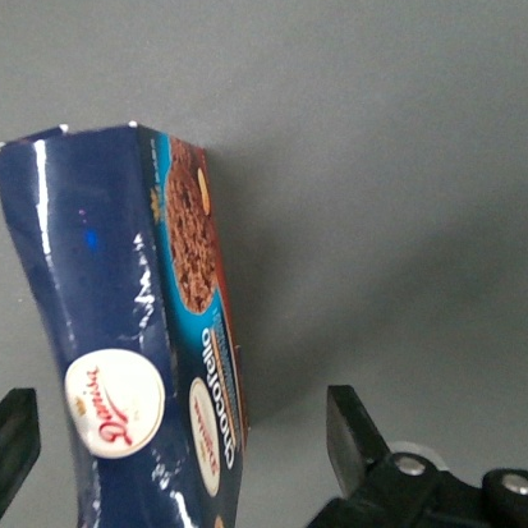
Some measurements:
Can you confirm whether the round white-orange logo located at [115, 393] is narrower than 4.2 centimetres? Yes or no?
Yes.
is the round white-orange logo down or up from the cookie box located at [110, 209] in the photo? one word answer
down
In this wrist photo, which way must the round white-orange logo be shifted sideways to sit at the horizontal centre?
right
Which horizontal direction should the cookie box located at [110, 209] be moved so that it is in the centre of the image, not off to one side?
right
